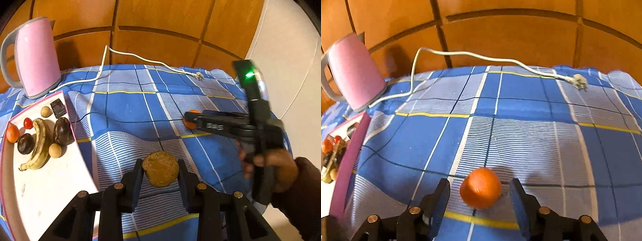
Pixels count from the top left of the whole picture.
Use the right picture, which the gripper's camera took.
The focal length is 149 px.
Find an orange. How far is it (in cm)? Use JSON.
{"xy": [481, 188], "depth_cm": 12.4}
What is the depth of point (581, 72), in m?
0.312
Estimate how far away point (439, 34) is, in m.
0.341
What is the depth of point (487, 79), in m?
0.310
